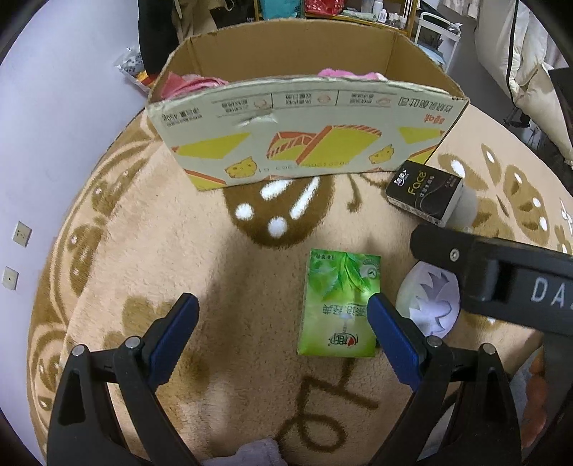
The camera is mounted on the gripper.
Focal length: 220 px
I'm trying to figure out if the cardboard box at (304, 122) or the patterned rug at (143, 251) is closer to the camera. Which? Pretty sure it's the cardboard box.
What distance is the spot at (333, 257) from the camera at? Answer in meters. Maybe 0.149 m.
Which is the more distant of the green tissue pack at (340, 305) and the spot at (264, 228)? The spot at (264, 228), I'd say.
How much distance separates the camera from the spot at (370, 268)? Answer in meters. The spot at (370, 268) sits about 0.146 m away.
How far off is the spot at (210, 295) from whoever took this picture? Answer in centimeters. Somewhere near 16.7 cm.
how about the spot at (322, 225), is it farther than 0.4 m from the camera no
